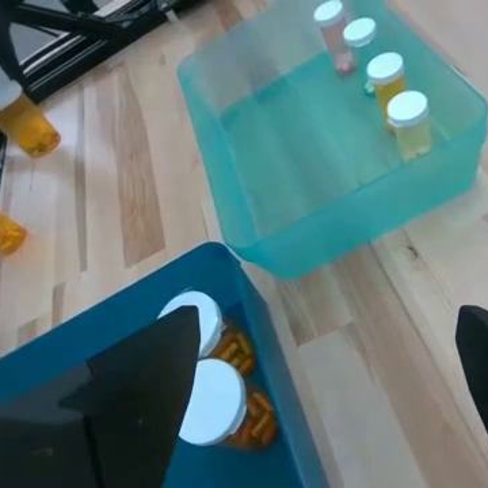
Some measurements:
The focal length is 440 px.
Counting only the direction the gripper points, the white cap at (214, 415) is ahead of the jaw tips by 9 cm.
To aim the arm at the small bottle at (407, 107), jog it 7 cm right and 4 cm up.
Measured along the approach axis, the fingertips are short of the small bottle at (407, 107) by 21 cm.
